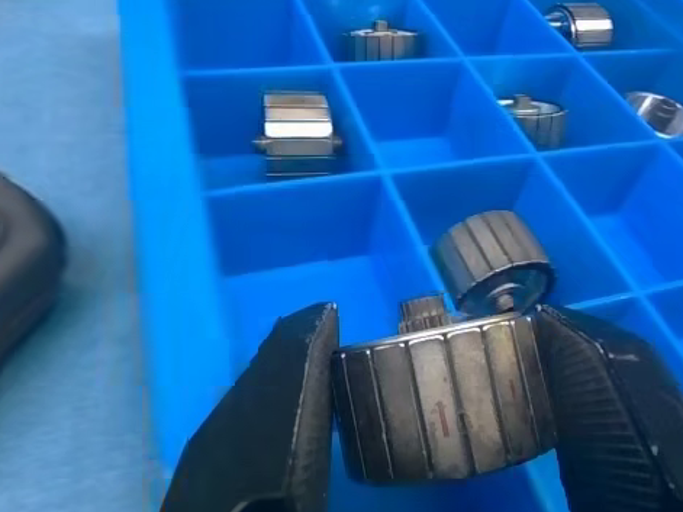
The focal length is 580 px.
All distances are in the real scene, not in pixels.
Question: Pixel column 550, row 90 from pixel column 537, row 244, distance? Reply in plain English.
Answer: The estimated distance from pixel column 537, row 244 to pixel column 550, row 90 is 9.4 cm.

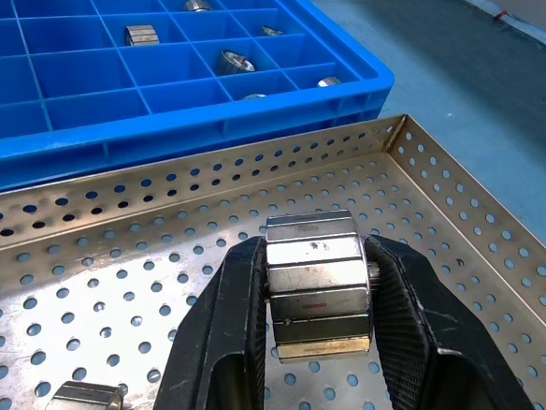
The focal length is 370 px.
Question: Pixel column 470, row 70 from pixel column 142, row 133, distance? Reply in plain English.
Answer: The estimated distance from pixel column 142, row 133 to pixel column 470, row 70 is 42.7 cm.

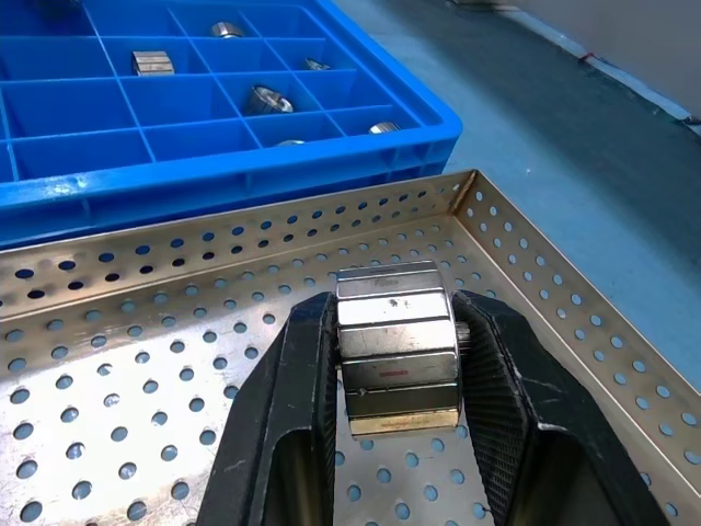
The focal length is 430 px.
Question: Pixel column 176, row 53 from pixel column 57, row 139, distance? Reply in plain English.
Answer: The estimated distance from pixel column 57, row 139 to pixel column 176, row 53 is 13.2 cm.

